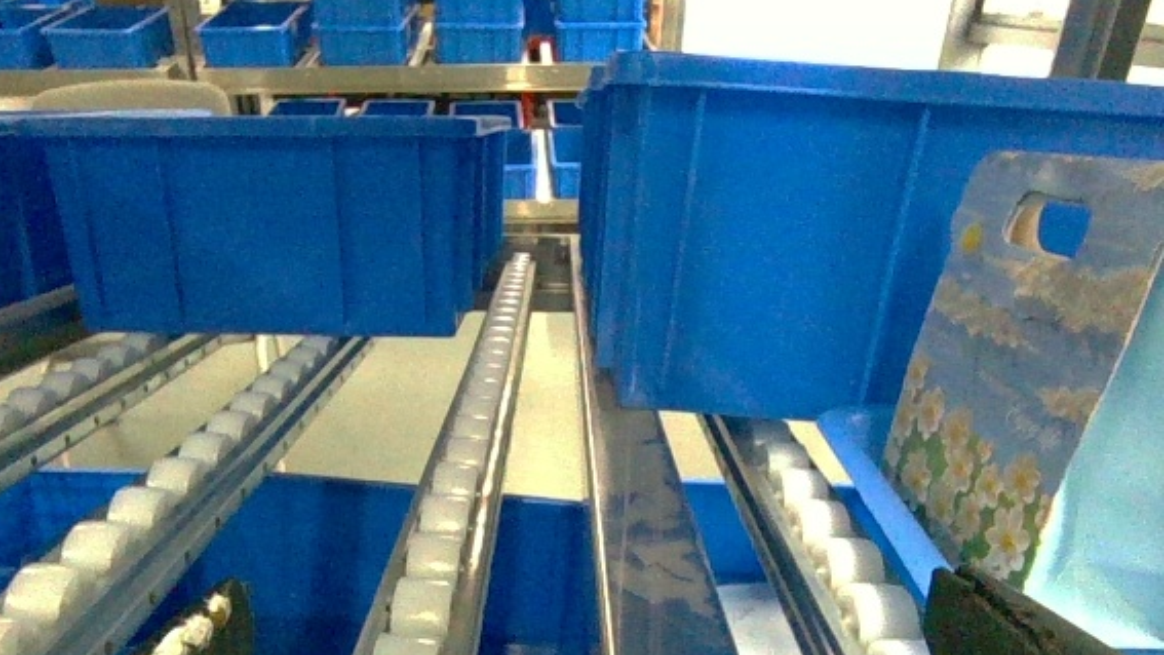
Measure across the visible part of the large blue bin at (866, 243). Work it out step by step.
Actual size ≈ 16.1 cm
Endpoints: (856, 403), (878, 69)
Size in pixels = √((878 - 856)² + (403 - 69)²) = 335 px
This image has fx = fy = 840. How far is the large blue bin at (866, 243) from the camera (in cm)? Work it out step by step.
Depth = focal length × actual size / size in pixels = 840 × 16.1 / 335 = 40.4 cm
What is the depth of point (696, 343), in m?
0.422
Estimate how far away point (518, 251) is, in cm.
110.5
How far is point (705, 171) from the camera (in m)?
0.387
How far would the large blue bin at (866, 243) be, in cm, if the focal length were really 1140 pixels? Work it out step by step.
Depth = focal length × actual size / size in pixels = 1140 × 16.1 / 335 = 54.8 cm
